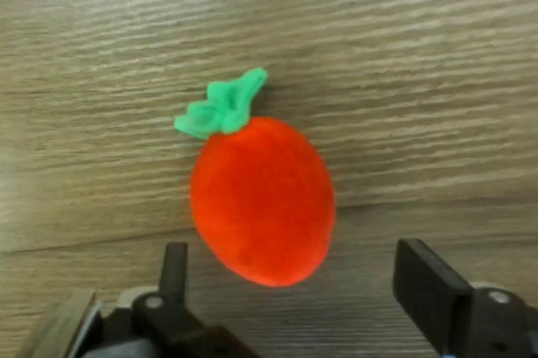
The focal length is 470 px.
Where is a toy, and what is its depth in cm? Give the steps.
Location: (265, 201)
Edges: (200, 101), (310, 274)
Span in the image = √((310 - 200)² + (274 - 101)²) = 205 px
Physical span ≈ 7.9 cm
Distance = focal length × physical span / span in the image = 470 × 7.9 / 205 = 18.1 cm
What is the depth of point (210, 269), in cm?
21.6
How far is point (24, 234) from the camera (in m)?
0.216
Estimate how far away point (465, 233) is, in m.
0.201
